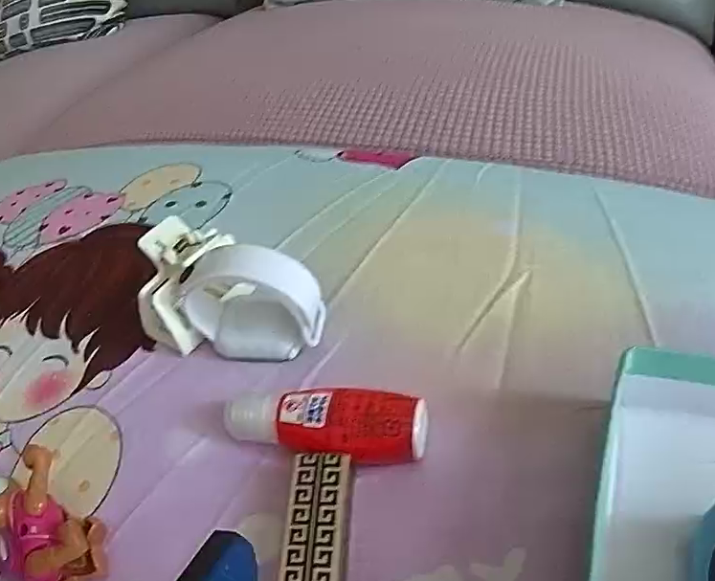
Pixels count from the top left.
> How far away from the viewer does the spot at (58, 273) sit? Answer in a sentence.
The depth at the spot at (58, 273) is 32.0 cm.
> Checking: how far is the spot at (201, 568) from my camera right now? Answer in a sentence.
The camera's distance to the spot at (201, 568) comes out to 9.5 cm.
> Depth reading at the spot at (41, 32)? Answer in a sentence.
The depth at the spot at (41, 32) is 92.3 cm.
> Give the depth of the spot at (574, 442) relative to the camera. Answer in a sentence.
Along the camera's viewing axis, the spot at (574, 442) is 19.6 cm out.
> Report the depth value at the spot at (362, 391). Answer in a sentence.
The spot at (362, 391) has a depth from the camera of 21.0 cm.
> Does the spot at (413, 320) or the spot at (309, 231) sit farther from the camera? Answer in a sentence.
For the spot at (413, 320) versus the spot at (309, 231), the deeper object is the spot at (309, 231).
> For the log: distance between the spot at (574, 442) and the spot at (201, 568)? Answer in a sentence.
Taking depth into account, the spot at (574, 442) and the spot at (201, 568) are 14.8 cm apart.
> What's the length of the vector from the spot at (58, 273) to the spot at (362, 391)? Answer in a sentence.
The distance separating the spot at (58, 273) and the spot at (362, 391) is roughly 21.8 cm.
